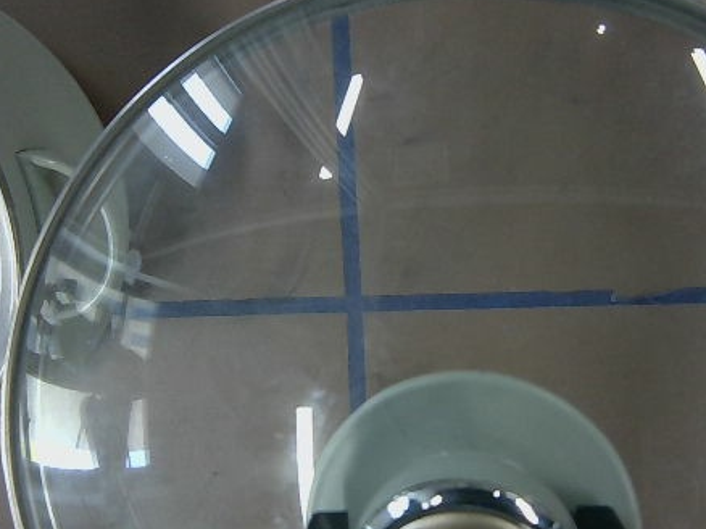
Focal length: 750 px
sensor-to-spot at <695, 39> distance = 0.169 m
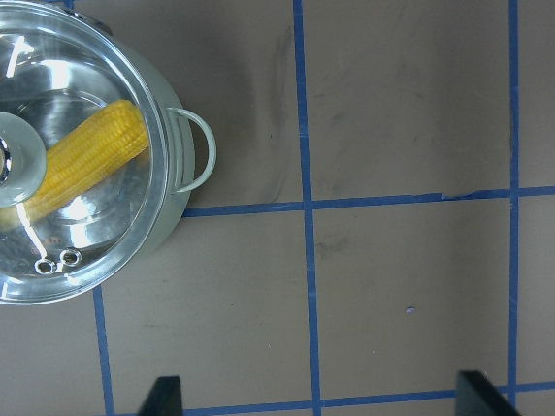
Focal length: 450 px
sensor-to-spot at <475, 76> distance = 0.496 m
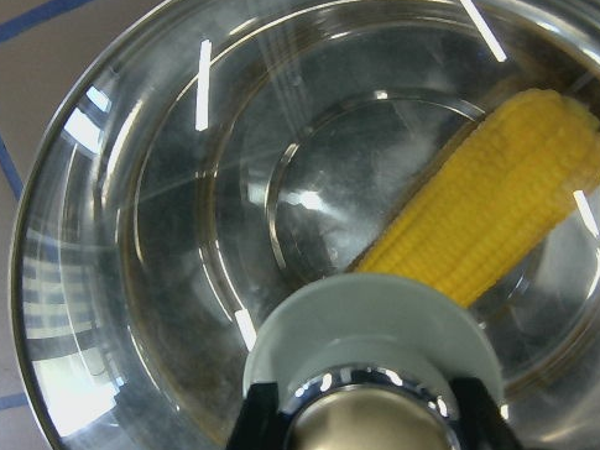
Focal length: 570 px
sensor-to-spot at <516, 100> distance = 0.211 m
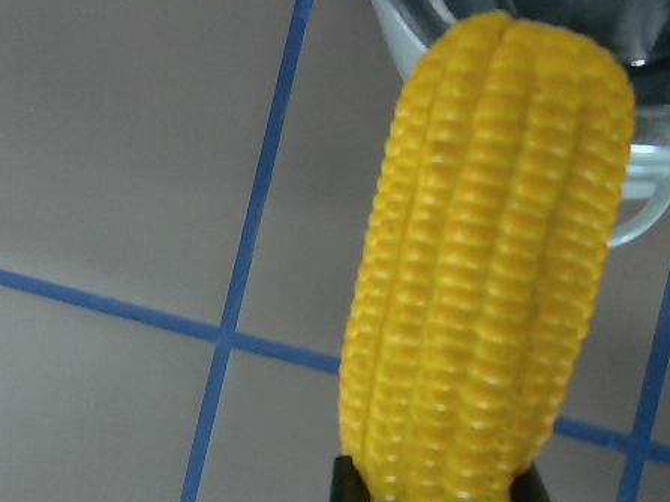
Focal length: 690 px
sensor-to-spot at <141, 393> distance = 0.427 m
